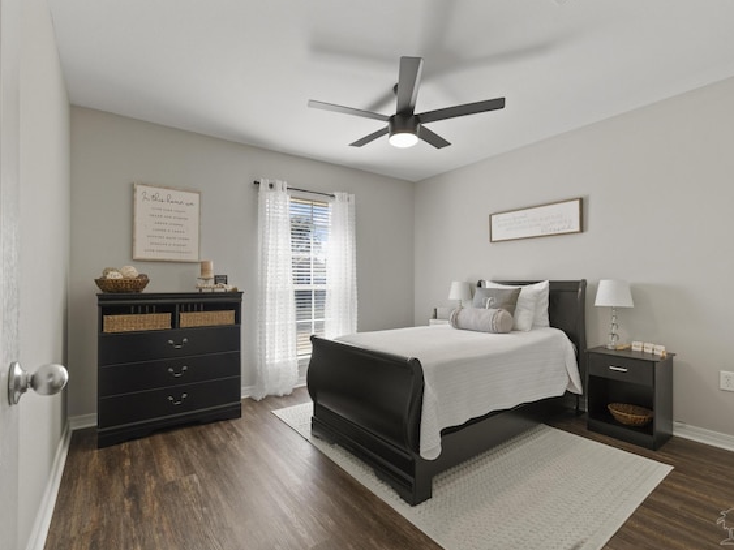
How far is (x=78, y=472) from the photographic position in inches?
93.2

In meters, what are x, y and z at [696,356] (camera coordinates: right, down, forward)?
(2.43, 0.60, 2.78)

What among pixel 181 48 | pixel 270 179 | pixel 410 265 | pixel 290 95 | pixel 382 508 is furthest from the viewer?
pixel 410 265

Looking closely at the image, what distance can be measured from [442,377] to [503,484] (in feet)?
2.36

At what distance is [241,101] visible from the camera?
3.02 meters

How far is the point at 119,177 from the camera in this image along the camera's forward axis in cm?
327

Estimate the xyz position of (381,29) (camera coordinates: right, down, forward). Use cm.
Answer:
(8, -141, 218)

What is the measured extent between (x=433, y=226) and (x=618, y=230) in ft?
7.28

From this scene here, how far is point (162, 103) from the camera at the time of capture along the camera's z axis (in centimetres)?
306

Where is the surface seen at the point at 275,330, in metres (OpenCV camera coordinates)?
(-0.93, 0.57, 3.94)

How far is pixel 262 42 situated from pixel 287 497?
8.62 feet

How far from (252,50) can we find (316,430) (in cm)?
262

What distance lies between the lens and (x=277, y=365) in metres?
3.92

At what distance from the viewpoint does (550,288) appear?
3.53 metres

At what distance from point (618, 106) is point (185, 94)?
3415mm

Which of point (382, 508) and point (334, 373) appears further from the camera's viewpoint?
point (334, 373)

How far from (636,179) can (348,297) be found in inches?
117

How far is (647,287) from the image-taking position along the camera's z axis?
9.91 feet

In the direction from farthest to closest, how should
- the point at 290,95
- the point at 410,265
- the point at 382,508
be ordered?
the point at 410,265, the point at 290,95, the point at 382,508

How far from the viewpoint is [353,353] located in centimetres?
254

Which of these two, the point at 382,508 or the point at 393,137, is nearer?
the point at 382,508

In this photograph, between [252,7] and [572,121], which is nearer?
[252,7]

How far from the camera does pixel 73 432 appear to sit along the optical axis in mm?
2987
